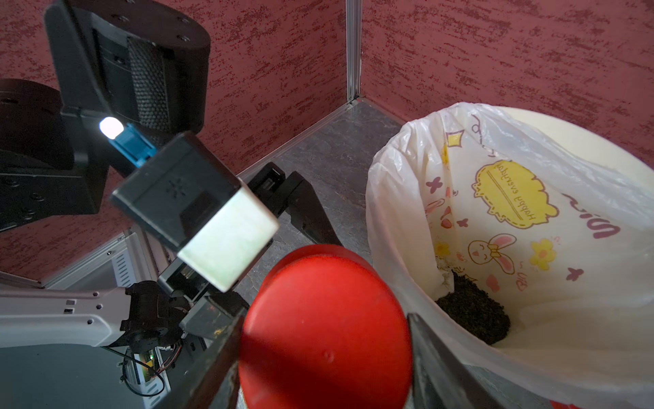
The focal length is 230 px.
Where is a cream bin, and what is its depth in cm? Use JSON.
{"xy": [584, 141], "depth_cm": 24.2}
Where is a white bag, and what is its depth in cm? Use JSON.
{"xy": [407, 212], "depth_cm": 24.9}
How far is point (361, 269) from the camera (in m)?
0.082
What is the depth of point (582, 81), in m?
0.378
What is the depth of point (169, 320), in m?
0.386
